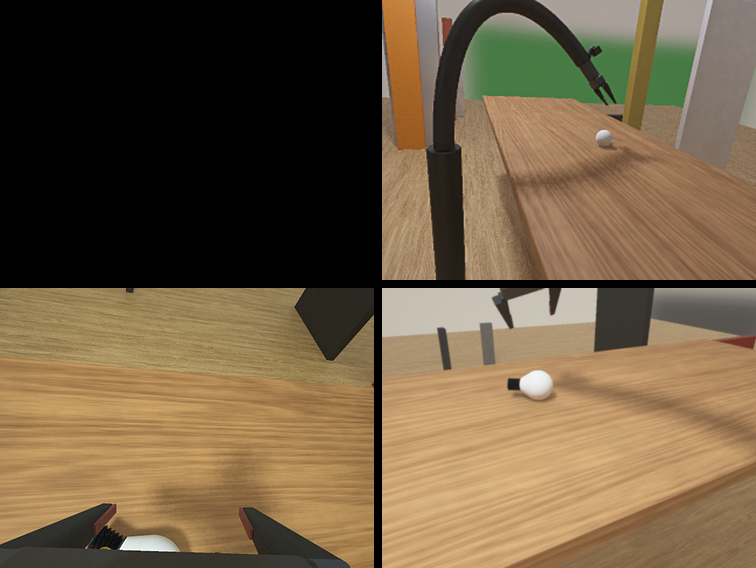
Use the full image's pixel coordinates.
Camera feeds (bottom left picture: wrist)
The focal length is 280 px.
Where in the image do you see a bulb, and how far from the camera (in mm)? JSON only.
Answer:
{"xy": [131, 542], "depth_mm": 245}

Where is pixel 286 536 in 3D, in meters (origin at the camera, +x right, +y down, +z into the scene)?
(0.040, 0.043, 0.111)

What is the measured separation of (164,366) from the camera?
140.5 cm

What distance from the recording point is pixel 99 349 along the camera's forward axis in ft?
4.454

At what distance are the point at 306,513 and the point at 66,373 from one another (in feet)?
1.223

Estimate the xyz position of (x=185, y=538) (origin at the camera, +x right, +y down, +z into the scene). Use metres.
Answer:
(-0.002, 0.119, 0.303)

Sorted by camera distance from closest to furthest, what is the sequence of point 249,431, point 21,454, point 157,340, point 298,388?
point 21,454, point 249,431, point 298,388, point 157,340

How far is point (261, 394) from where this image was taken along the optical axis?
0.470 meters

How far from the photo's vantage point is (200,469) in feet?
1.172

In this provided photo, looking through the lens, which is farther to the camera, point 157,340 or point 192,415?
point 157,340

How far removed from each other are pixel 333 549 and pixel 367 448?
0.206 m

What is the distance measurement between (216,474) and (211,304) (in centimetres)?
174.8

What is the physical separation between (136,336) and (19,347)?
0.545 metres

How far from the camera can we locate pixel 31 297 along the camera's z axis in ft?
4.752

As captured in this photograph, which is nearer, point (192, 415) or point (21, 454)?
point (21, 454)

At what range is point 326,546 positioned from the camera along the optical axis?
34.0cm

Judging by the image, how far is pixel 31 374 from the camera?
0.374m

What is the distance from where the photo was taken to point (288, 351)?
5.830 ft
